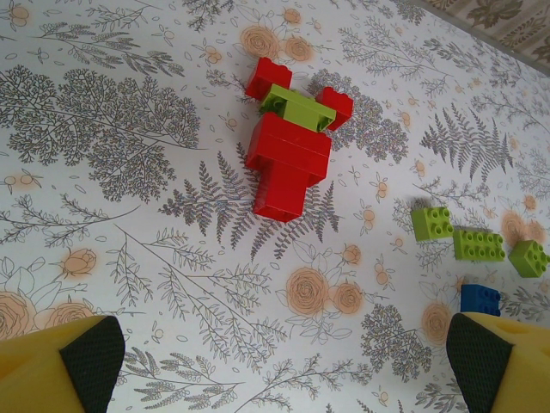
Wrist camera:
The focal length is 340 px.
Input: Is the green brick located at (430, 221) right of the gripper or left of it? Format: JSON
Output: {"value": "right"}
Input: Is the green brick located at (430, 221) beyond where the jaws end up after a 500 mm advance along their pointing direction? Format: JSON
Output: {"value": false}
